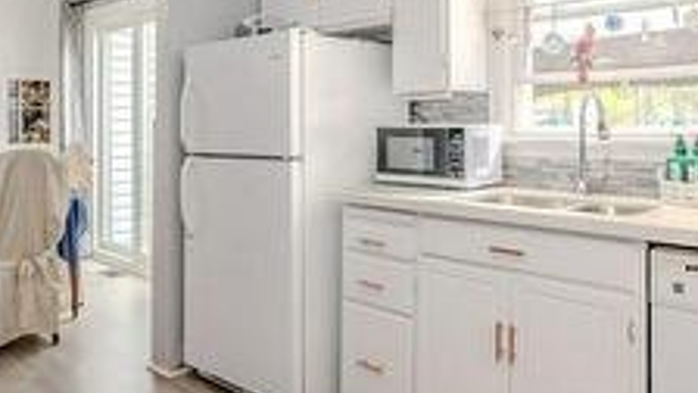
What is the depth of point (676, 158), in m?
2.244
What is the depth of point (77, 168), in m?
4.312
